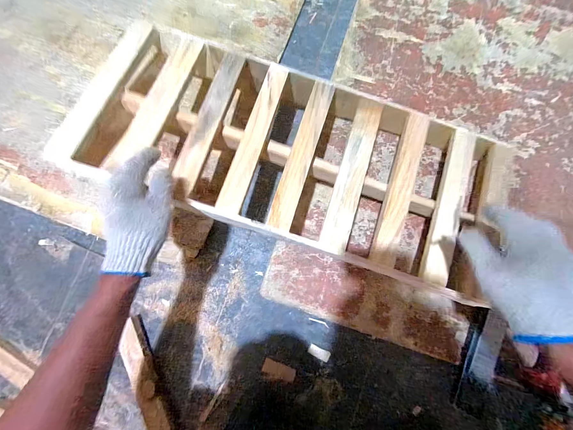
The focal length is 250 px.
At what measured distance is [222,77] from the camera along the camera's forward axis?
0.431m

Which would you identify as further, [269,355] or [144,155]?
[269,355]

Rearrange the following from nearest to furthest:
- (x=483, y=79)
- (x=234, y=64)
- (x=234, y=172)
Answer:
(x=234, y=172)
(x=234, y=64)
(x=483, y=79)

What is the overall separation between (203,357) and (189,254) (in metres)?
0.196

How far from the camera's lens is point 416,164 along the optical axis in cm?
42.6

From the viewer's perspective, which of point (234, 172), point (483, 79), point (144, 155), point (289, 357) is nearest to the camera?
point (144, 155)

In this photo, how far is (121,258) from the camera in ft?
0.952

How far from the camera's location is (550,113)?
1.747ft

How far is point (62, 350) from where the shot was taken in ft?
0.845

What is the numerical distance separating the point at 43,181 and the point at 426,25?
0.888 m

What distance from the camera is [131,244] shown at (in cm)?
29.1

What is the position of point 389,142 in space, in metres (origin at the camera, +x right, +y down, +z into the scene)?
(0.215, -0.150, 0.523)

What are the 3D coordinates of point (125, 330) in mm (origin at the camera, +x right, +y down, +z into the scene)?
(-288, 206, 449)

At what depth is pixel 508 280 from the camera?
26.1 centimetres

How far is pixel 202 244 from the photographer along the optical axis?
1.647 feet

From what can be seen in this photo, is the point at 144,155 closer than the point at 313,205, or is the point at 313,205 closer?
the point at 144,155

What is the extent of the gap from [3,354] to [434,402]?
823mm

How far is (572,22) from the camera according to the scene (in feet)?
1.890

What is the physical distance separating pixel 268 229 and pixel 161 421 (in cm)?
41.0

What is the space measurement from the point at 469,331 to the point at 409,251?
168 mm

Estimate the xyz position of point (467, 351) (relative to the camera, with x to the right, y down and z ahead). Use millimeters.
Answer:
(317, 239, 442)

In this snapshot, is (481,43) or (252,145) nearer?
(252,145)

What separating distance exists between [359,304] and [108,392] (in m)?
0.501
